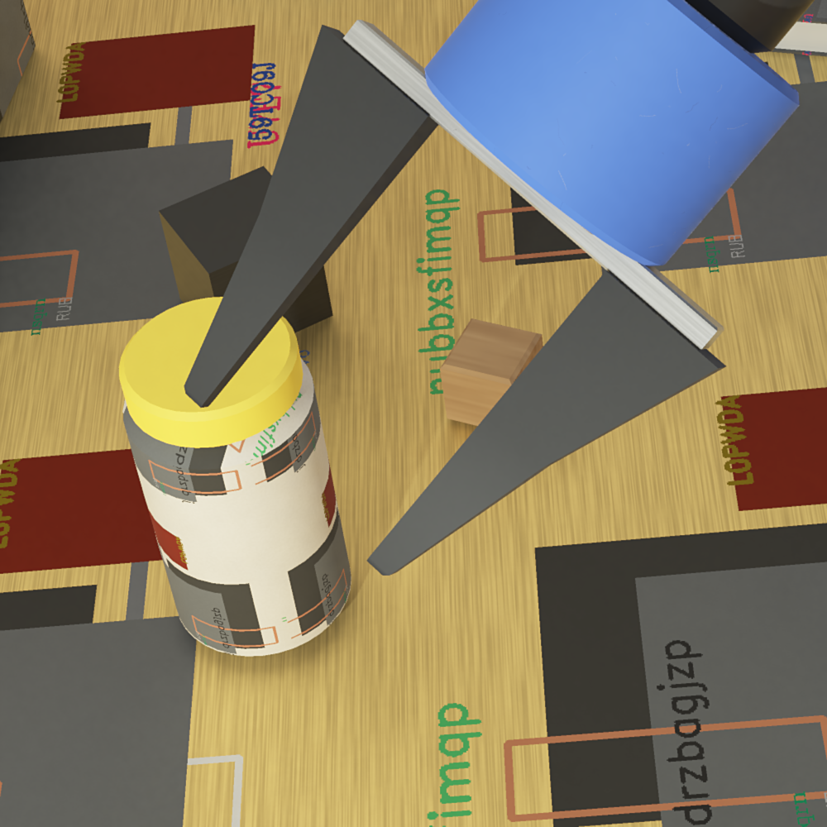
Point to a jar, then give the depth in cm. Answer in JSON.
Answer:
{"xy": [236, 487], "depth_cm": 69.3}

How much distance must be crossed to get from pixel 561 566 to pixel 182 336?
15.9 cm

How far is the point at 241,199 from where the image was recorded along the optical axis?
859 millimetres

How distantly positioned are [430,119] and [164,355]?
0.234m

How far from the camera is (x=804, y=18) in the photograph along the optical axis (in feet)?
3.108

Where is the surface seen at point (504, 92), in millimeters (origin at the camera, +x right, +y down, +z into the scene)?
(18, -63, 446)

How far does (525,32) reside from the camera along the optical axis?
0.446 m

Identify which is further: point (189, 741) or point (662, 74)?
point (189, 741)

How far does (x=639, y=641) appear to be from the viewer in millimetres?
743

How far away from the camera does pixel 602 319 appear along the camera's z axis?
470mm

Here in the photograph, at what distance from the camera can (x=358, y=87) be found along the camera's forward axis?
0.482 meters

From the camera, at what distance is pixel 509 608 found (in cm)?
75.9

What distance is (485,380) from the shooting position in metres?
0.801

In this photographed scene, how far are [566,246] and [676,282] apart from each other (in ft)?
0.160

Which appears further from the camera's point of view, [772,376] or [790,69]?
[790,69]

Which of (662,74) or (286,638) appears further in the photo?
(286,638)

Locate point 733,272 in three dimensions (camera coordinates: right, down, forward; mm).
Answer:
(122, -54, 866)

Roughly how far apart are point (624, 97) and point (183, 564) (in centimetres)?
32.7
